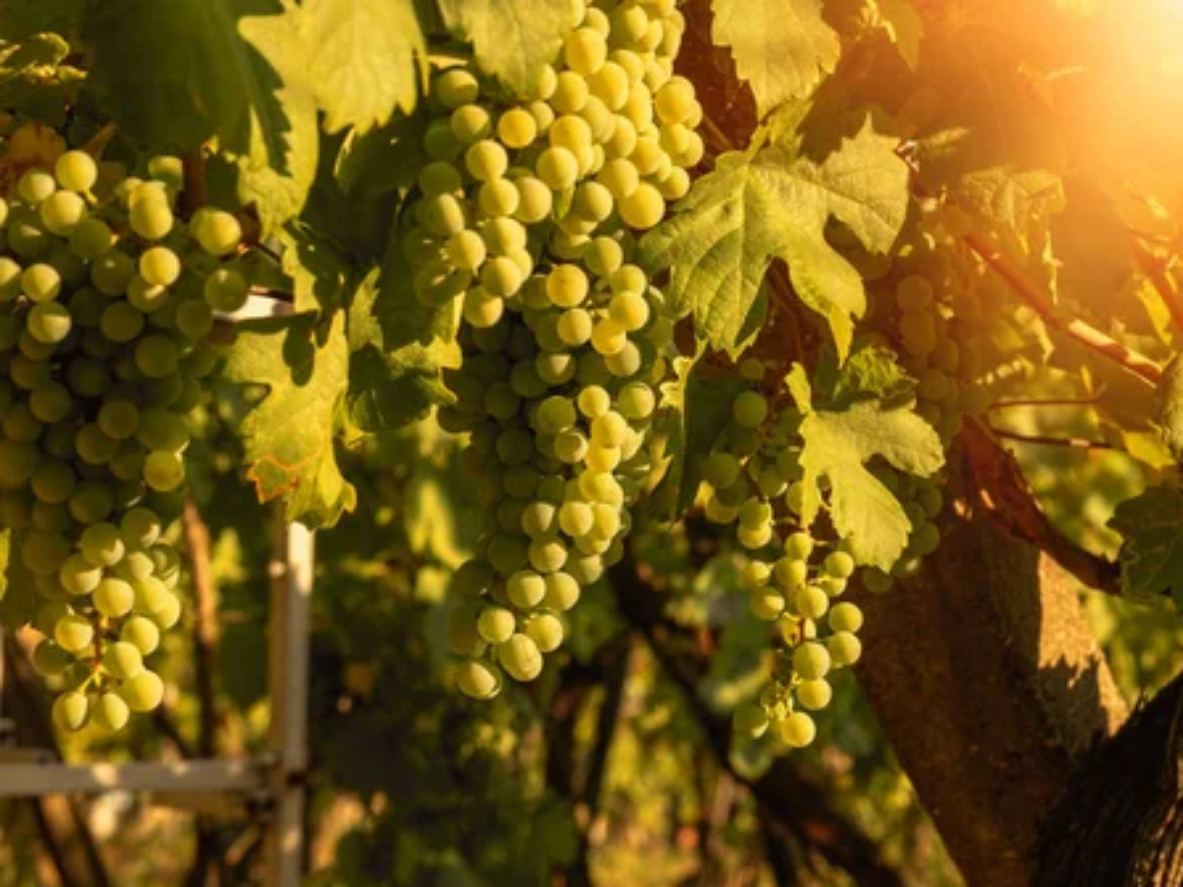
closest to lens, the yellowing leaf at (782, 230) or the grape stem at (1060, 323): the yellowing leaf
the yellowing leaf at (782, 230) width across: 0.1 m
